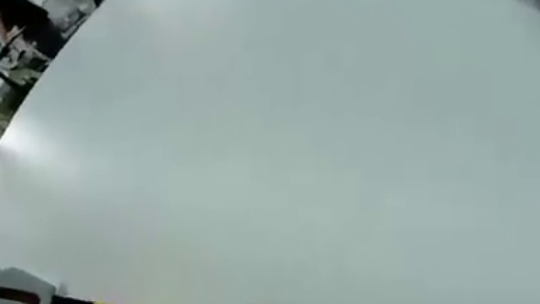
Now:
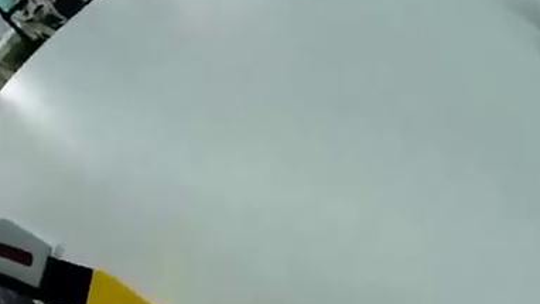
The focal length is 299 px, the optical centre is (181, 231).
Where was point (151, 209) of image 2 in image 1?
[143, 236]
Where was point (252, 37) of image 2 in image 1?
[216, 47]
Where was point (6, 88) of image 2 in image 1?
[4, 138]
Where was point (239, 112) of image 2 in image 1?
[212, 126]
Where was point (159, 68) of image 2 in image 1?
[135, 97]
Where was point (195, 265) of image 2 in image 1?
[188, 282]
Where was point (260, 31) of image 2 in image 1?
[223, 40]
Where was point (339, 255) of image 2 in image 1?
[323, 249]
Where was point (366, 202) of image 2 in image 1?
[344, 190]
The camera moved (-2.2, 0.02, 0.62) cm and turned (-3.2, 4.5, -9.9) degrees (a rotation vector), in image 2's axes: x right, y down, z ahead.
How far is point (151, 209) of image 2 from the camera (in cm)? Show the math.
In image 1: (143, 236)
Lens distortion: small
With the camera's turn undone = (143, 236) rotated by (3.2, -4.5, 9.9) degrees = (120, 211)
Parallax in x = 120 - 151 = -31 px
Pixels from centre = 120 - 181 = -61 px
Depth = (focal length · move right - pixels from centre · move ahead) / parallax = (299 · (-2.2) - (-61) · 0.62) / (-31) = (-657.8 - (-37.82)) / (-31) = -619.98 / (-31) = 20.0 cm
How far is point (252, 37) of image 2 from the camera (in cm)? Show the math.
In image 1: (216, 47)
Lens distortion: too large to triangulate
Depth by eye ≈ 24.2 cm
